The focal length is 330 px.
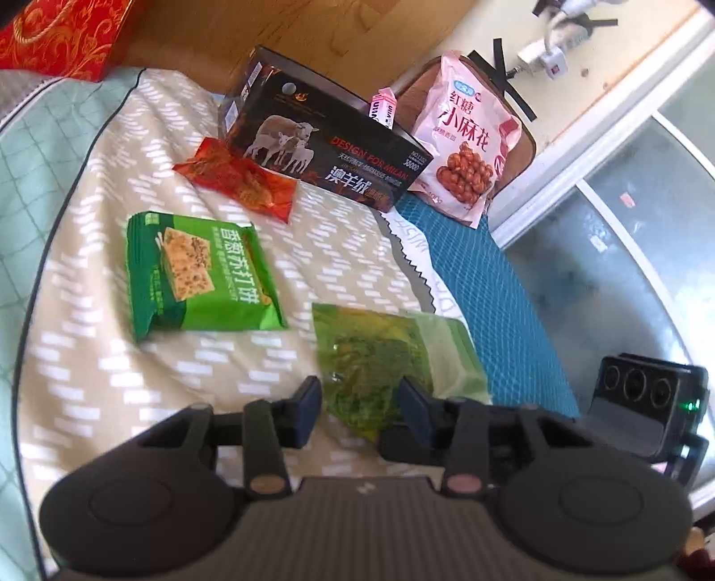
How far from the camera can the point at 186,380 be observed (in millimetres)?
120

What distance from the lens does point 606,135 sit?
1.679 feet

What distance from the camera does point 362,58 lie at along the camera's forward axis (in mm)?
361

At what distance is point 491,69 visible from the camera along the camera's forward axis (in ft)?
1.379

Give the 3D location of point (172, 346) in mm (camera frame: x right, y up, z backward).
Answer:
(-83, -17, -124)

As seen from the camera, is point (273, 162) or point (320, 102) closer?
point (320, 102)

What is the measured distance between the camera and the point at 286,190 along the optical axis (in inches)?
9.55

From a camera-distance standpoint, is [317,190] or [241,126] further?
[317,190]

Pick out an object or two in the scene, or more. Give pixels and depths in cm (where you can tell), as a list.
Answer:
- red snack pouch [237,179]: 20.9 cm
- green pickle pouch [371,358]
- pink packet [385,107]: 35.5 cm
- open black sheep-print box [331,152]: 27.5 cm
- green cracker pack [197,273]: 13.5 cm

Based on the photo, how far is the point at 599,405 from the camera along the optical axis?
0.185 m

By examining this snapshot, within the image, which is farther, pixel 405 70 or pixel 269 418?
pixel 405 70

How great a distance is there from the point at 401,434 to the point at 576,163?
717 mm

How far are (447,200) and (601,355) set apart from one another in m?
0.431

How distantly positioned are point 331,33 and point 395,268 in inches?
12.71

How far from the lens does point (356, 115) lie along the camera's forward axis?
9.91 inches

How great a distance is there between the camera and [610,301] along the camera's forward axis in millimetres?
524

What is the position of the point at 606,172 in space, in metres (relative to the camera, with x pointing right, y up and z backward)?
(0.513, 0.285, -0.530)

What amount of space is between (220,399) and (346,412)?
0.206ft
